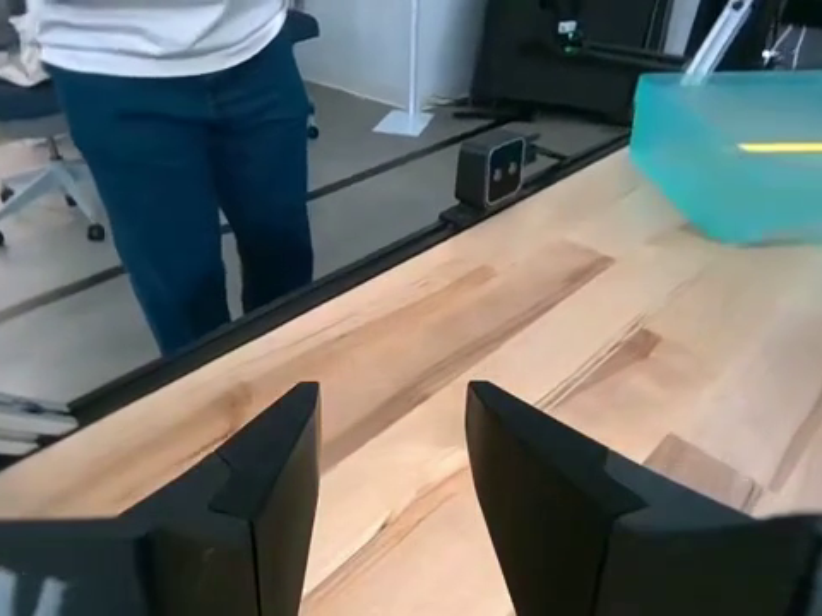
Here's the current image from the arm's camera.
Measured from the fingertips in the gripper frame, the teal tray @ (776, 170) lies 25 cm to the right, 2 cm up and 25 cm forward.
